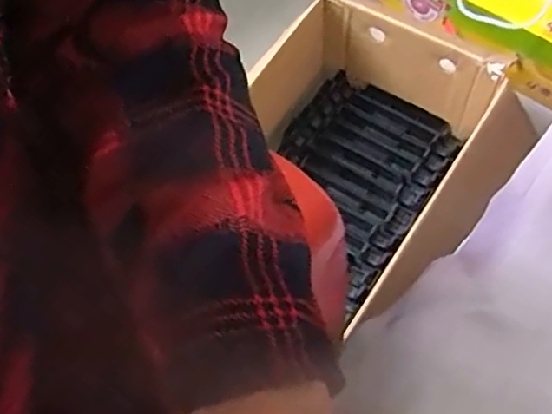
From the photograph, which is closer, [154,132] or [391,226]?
[154,132]

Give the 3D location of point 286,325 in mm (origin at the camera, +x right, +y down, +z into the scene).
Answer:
(3, 38, 216)

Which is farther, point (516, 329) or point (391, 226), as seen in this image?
point (391, 226)

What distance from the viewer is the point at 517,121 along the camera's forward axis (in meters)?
0.771

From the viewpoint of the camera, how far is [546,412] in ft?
0.761

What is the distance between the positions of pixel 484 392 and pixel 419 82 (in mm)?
619

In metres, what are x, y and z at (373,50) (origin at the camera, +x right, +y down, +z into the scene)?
(0.122, -0.198, 0.820)

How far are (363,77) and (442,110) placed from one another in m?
0.118

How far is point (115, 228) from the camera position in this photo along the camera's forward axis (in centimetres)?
24.4

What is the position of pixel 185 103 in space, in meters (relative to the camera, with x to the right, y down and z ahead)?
(-0.035, -0.041, 0.252)

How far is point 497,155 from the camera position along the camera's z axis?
2.694ft

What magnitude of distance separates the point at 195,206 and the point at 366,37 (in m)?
0.630

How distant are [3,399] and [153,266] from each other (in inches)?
2.65

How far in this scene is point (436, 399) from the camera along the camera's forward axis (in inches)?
9.89

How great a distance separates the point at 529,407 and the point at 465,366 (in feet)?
0.083

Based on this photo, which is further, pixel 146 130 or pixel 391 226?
pixel 391 226

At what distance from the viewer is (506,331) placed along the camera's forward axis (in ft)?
0.808

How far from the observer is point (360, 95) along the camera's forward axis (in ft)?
2.918

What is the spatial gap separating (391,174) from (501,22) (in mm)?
250

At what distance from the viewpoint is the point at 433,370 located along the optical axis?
0.854ft

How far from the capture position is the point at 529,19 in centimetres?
83.8
